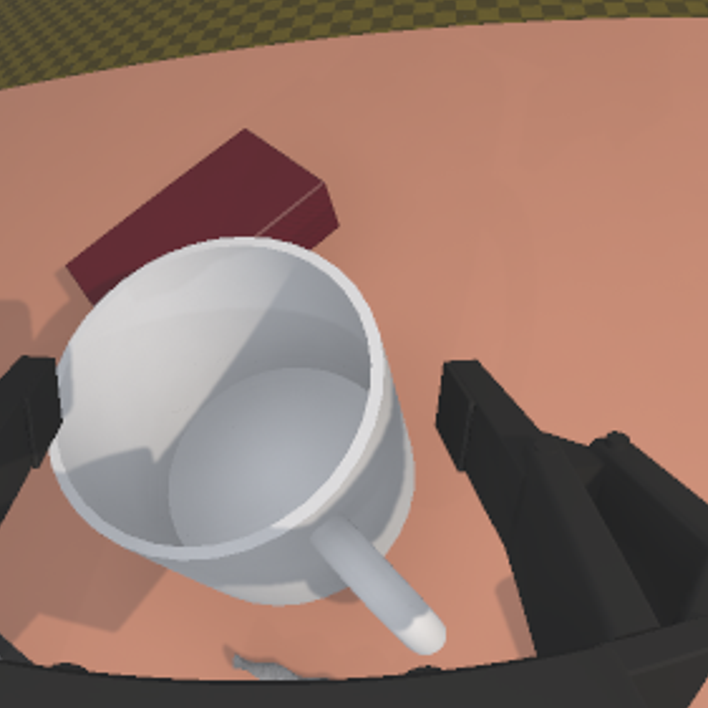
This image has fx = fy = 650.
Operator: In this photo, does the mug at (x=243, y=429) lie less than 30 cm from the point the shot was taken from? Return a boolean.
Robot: true
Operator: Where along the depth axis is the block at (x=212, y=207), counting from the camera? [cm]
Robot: 25 cm
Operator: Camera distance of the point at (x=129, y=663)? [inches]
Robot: 8 in
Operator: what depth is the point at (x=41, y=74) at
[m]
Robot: 1.62 m
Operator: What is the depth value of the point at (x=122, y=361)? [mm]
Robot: 188 mm
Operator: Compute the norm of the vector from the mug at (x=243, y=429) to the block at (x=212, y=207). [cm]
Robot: 9 cm
